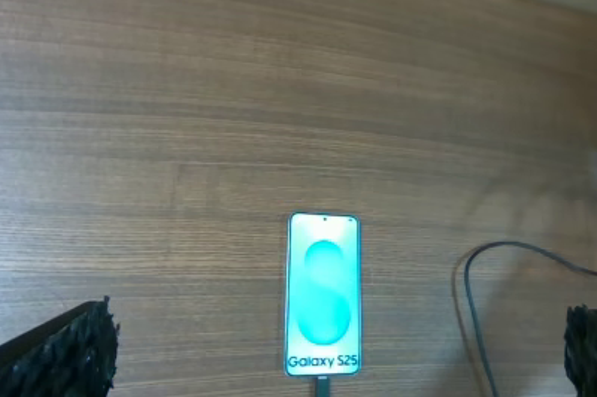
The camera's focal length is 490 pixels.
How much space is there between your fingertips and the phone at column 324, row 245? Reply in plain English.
From the end effector fingertips to the phone at column 324, row 245 it is 14.7 in.
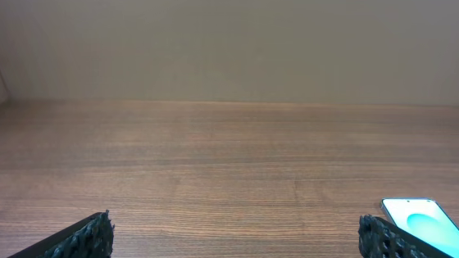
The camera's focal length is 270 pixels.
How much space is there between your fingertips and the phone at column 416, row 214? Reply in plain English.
From the end effector fingertips to the phone at column 416, row 214 it is 12.5 in.
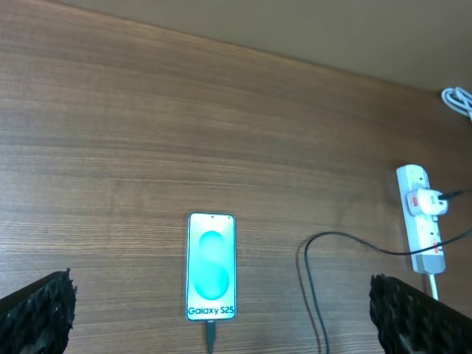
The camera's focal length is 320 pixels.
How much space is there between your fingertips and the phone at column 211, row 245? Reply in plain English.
From the end effector fingertips to the phone at column 211, row 245 it is 14.6 in.
